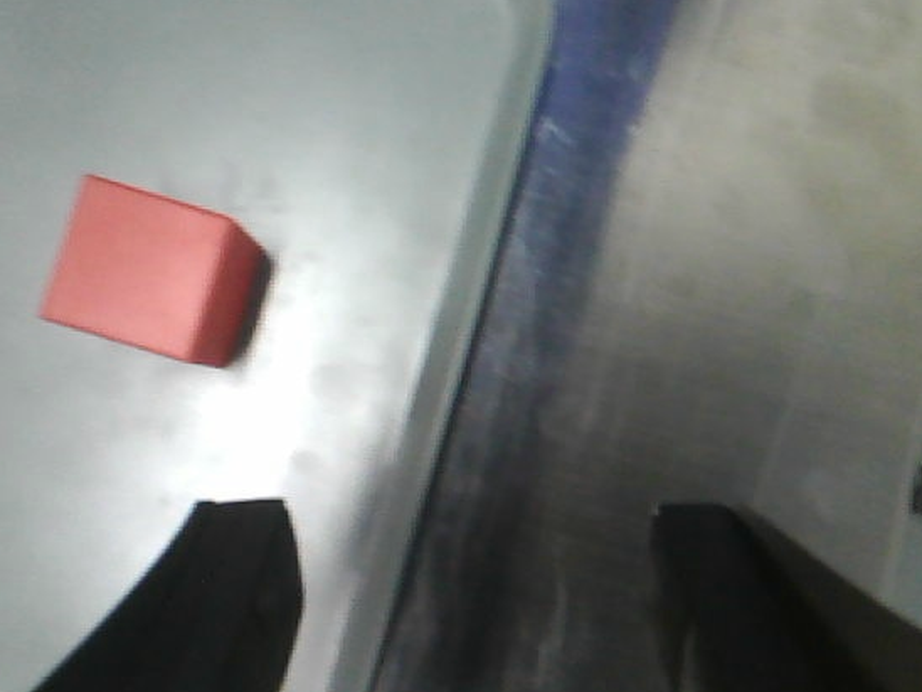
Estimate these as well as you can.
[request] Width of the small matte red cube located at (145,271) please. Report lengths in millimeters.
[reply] 35 mm
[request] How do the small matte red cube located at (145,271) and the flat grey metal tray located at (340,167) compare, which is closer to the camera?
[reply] The small matte red cube is the nearer one.
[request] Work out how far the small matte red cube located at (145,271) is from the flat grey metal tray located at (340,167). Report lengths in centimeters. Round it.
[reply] The distance is about 7 cm.
